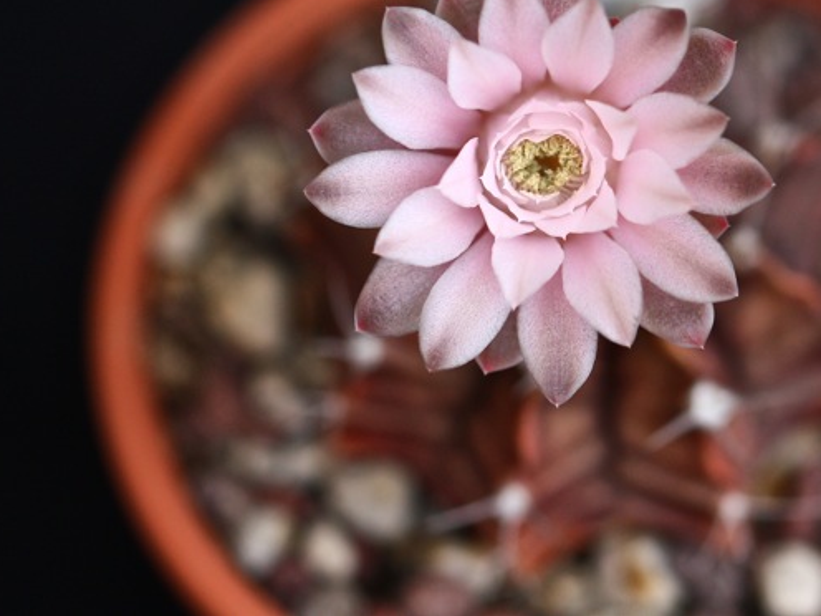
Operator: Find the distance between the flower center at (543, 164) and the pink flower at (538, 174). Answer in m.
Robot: around 0.001 metres
